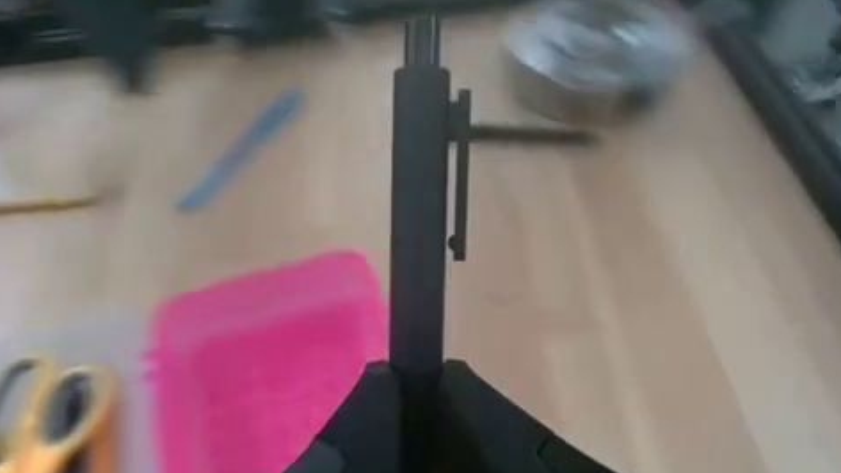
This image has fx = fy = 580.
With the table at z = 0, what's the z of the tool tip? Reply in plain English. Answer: The drop is 0.197 m.
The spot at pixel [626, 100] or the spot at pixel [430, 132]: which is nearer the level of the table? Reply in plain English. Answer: The spot at pixel [626, 100] is lower.
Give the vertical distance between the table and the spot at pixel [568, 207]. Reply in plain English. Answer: Its height is 0.000 m.
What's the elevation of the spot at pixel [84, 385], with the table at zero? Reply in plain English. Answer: It's 0.017 m up.
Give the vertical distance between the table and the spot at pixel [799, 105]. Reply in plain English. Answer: It's 0.017 m up.
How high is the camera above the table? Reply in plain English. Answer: The camera is at 0.298 m.
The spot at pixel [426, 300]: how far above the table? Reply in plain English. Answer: Its height is 0.214 m.
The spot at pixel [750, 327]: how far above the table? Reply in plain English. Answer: Its height is 0.000 m.
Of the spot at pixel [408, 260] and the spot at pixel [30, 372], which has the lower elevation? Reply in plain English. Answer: It's the spot at pixel [30, 372].
